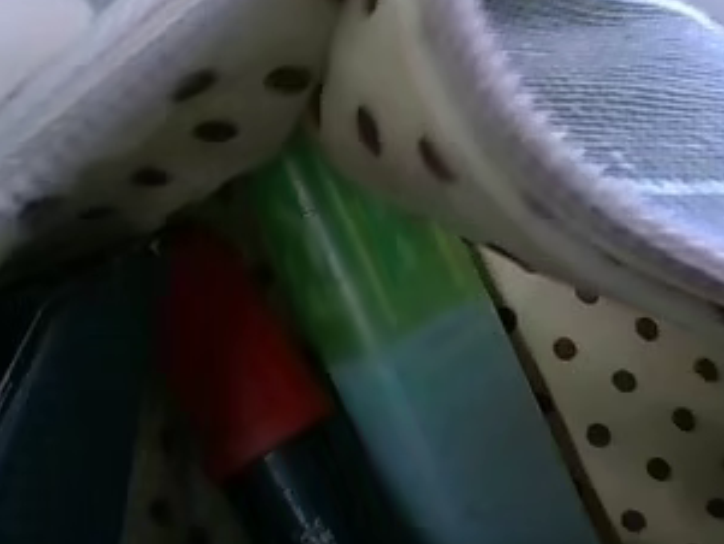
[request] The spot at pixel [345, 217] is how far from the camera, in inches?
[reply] 3.8
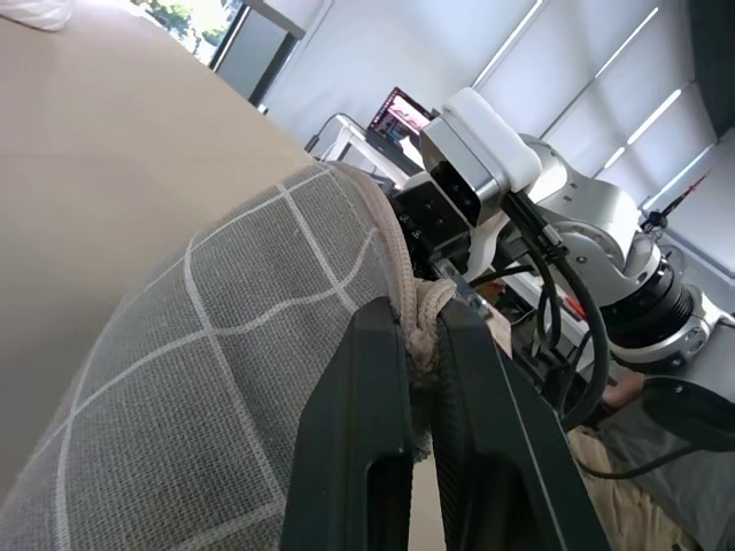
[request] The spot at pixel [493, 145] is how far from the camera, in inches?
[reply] 6.7
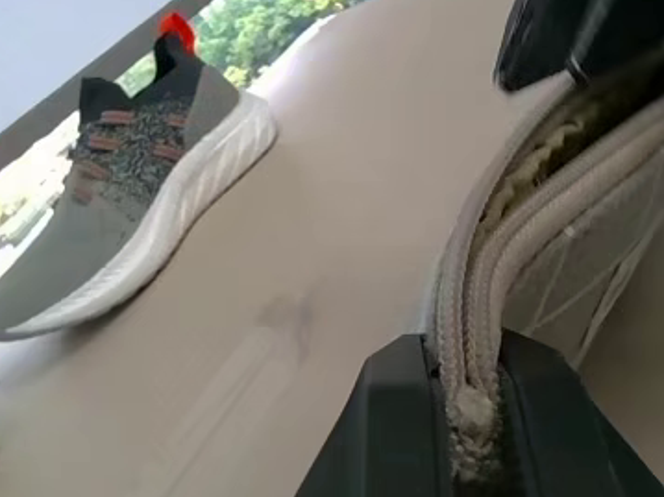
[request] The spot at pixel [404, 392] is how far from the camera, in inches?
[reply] 2.9
